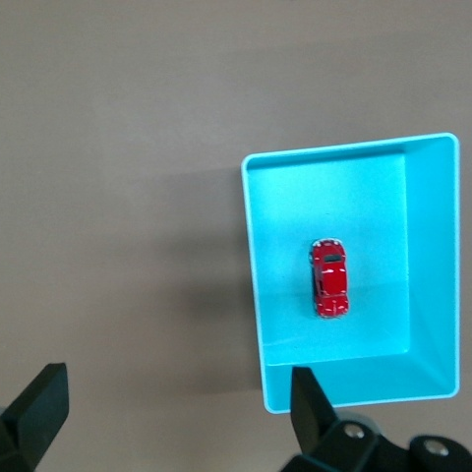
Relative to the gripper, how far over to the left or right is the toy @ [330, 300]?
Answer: Should be 18.1 cm right.
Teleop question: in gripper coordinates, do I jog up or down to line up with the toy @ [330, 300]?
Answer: Move the gripper down.
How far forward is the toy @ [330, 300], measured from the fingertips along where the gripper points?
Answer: 34.5 cm in the pointing direction.
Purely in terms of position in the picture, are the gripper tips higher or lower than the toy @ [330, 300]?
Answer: In the picture, the gripper tips appear lower than the toy @ [330, 300].
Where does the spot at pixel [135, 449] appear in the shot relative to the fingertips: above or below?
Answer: In the shot, the spot at pixel [135, 449] is below the fingertips.
